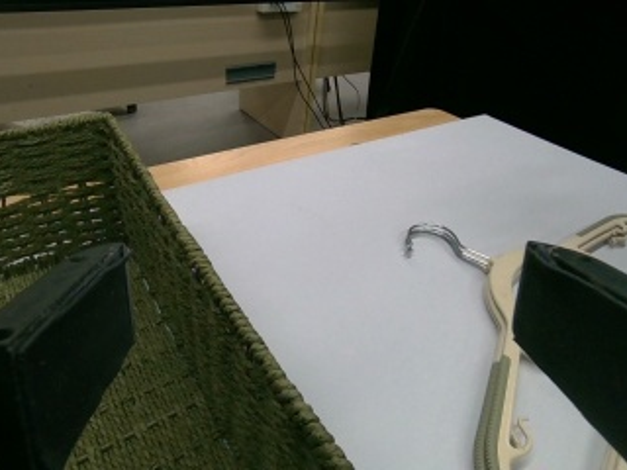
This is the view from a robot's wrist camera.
Work out how far the spot at pixel x=241, y=284 is from the camera's viewpoint. [centimetres] Roughly is fine. Answer in JSON.
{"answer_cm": 35}

Is the spot at pixel x=149, y=155 further back in the scene than the spot at pixel x=204, y=243? Answer in JSON.
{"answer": true}

The spot at pixel x=255, y=128 is how far from the camera in centimetres? Roughly is fine. Answer in JSON.
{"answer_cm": 205}

What distance separates the spot at pixel x=255, y=128 from the spot at pixel x=357, y=98 in centimetres? Roughly is fine. Answer in JSON.
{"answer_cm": 53}

How far into the scene is the spot at pixel x=175, y=165, counting from the camera in centimetres? Roughly is fine. Answer in JSON.
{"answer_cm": 53}

